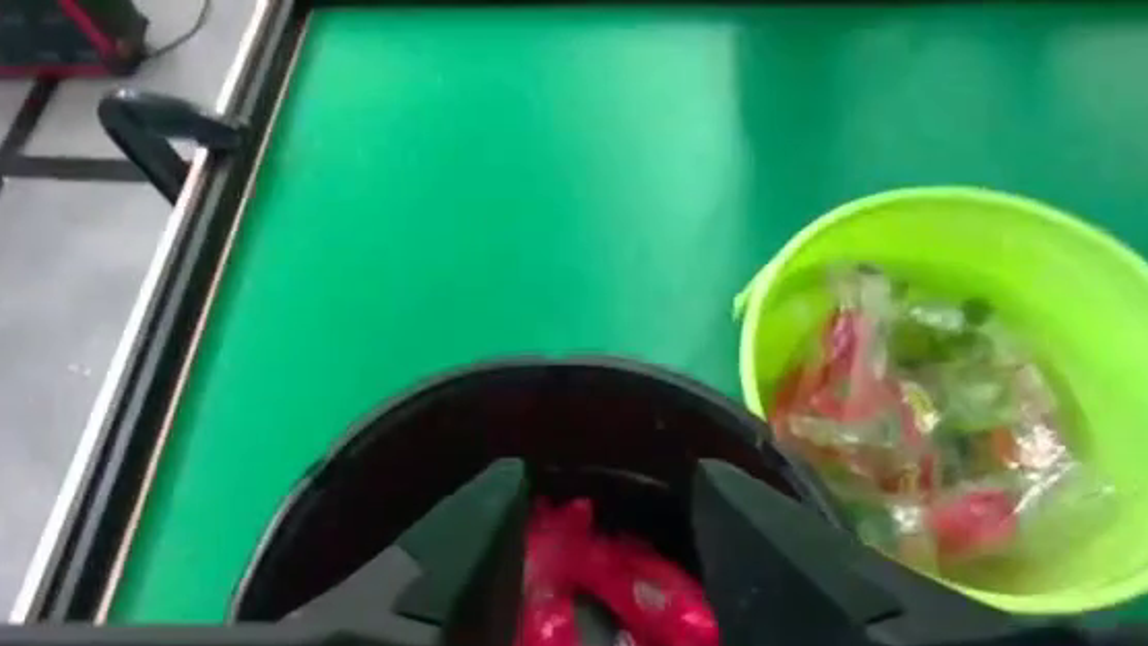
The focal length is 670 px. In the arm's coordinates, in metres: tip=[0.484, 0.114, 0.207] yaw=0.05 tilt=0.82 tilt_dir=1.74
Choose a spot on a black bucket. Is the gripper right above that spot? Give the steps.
Black bucket: pixel (554, 403)
Where the gripper would land: (639, 620)
Gap right in the picture ≈ -0.023 m
Gap up in the picture ≈ 0.059 m
Picture right, in the arm's axes = (cos(yaw), sin(yaw)) = (cos(0.05), sin(0.05)) = (0.999, 0.050)
Picture up, in the arm's axes = (-sin(yaw), cos(yaw)) = (-0.050, 0.999)
Move = gap right × picture right + gap up × picture up = -0.023 × (0.999, 0.050) + 0.059 × (-0.050, 0.999) = (-0.026, 0.058) m
Target = tip + move = (0.484, 0.114) + (-0.026, 0.058) = (0.458, 0.172) m
Length of the move = √((-0.026)² + 0.058²) = 0.064 m
Lined up (within 0.02 m)? 0.064 ≥ 0.02, so no
